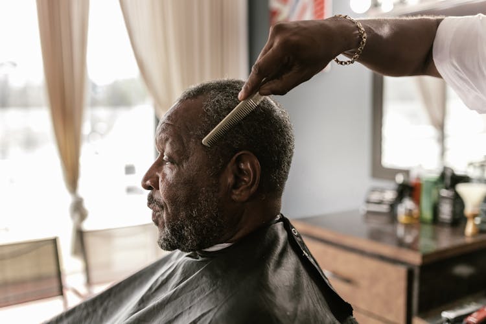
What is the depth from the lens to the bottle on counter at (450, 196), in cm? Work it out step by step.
Edge pixels: (451, 168), (442, 224)
Real span across the line of sight ≈ 26.8 cm
Span in the image = √((451 − 442)² + (224 − 168)²) = 57 px
Focal length ≈ 440 px
Depth = focal length × real span ÷ span in the image = 440 × 26.8 ÷ 57 = 206.9 cm
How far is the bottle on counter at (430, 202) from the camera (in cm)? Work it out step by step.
Edge pixels: (430, 174), (427, 223)
Real span across the line of sight ≈ 23.9 cm
Span in the image = √((430 − 427)² + (223 − 174)²) = 49 px
Depth = focal length × real span ÷ span in the image = 440 × 23.9 ÷ 49 = 214.6 cm
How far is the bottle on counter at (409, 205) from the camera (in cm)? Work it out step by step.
Edge pixels: (406, 187), (410, 223)
Real span across the line of sight ≈ 18.1 cm
Span in the image = √((410 − 406)² + (223 − 187)²) = 36 px
Depth = focal length × real span ÷ span in the image = 440 × 18.1 ÷ 36 = 221.2 cm
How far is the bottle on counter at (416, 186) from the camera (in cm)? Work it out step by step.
Edge pixels: (418, 165), (416, 204)
Real span across the line of sight ≈ 20.1 cm
Span in the image = √((418 − 416)² + (204 − 165)²) = 39 px
Depth = focal length × real span ÷ span in the image = 440 × 20.1 ÷ 39 = 226.8 cm
